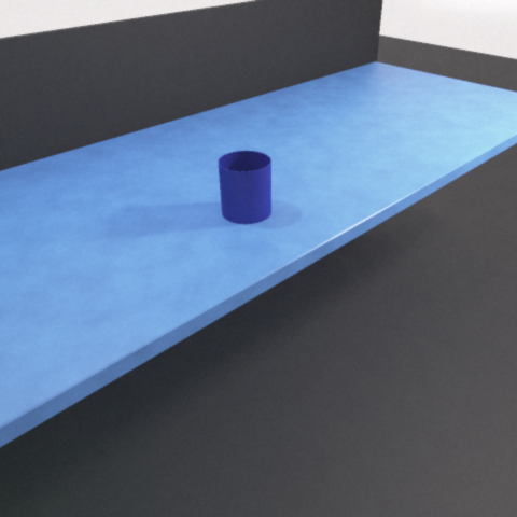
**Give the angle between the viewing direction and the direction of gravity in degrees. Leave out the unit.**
56

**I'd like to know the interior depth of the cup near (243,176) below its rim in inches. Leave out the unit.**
3.8

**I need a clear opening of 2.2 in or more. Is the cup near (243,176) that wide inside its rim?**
yes

